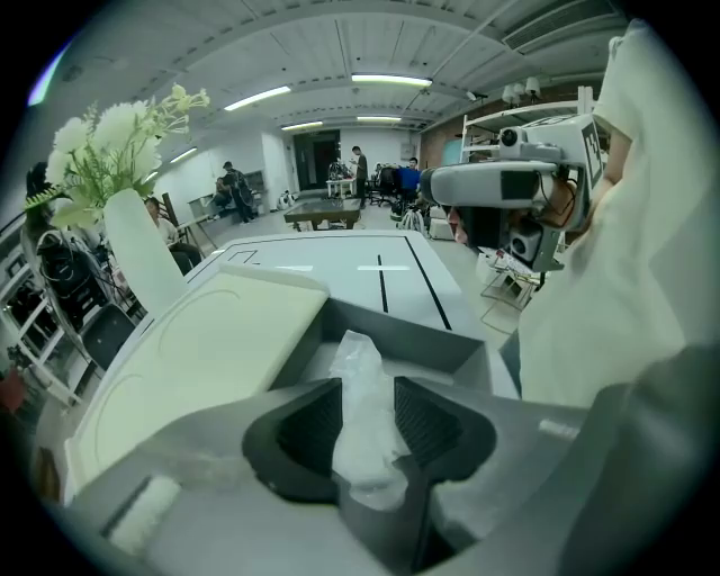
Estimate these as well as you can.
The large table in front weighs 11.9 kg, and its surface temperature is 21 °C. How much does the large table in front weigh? The large table in front weighs 11.9 kg.
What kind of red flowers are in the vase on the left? The flowers are white, not red.
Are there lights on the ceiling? Yes, several are lit.
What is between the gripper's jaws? A crumpled, whitish translucent plastic-like item.
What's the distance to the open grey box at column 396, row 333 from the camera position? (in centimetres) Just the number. 13
